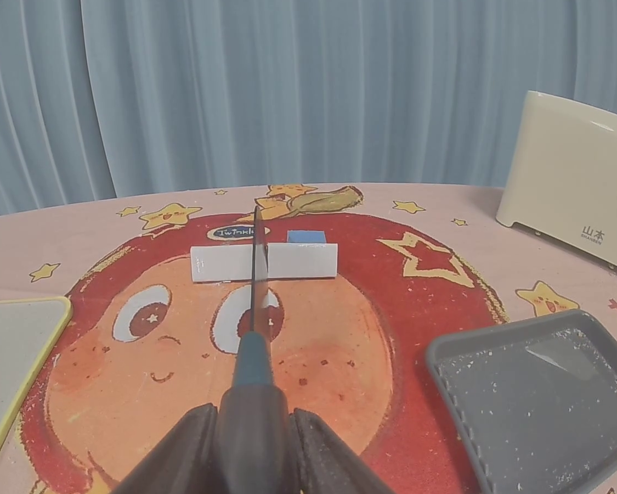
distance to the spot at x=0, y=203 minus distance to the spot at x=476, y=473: 30.0 inches
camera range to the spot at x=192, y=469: 2.1 inches
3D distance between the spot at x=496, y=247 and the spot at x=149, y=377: 13.0 inches
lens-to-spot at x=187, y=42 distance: 28.1 inches
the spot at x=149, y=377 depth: 5.4 inches
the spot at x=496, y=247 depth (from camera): 11.0 inches
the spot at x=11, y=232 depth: 12.2 inches
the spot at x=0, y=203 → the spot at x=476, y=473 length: 67.1 inches
